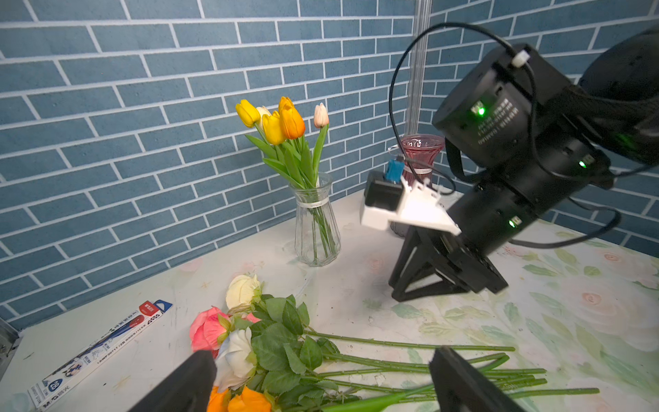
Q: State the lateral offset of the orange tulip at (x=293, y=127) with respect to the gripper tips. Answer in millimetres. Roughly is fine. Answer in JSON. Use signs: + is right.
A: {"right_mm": -42}
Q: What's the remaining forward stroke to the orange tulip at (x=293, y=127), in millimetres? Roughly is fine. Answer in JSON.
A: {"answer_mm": 305}
